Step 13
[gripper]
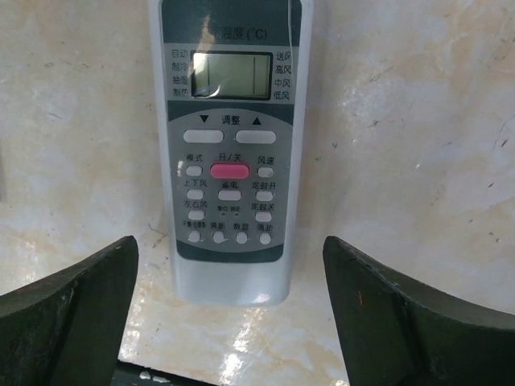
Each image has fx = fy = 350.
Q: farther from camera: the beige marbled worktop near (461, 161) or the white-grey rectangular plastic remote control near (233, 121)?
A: The beige marbled worktop
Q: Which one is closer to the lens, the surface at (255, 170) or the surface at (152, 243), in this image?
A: The surface at (255, 170)
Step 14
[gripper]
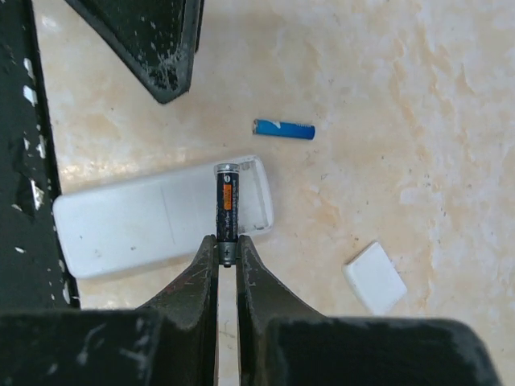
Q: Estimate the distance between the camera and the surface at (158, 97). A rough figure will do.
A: 12 centimetres
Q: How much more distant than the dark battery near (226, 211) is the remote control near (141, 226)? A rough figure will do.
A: 7 centimetres
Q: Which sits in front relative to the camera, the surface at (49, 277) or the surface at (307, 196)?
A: The surface at (49, 277)
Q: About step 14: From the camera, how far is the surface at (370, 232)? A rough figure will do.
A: 27 centimetres
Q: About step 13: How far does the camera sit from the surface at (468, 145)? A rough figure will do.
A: 15 centimetres
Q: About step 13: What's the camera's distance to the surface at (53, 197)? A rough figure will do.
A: 15 centimetres
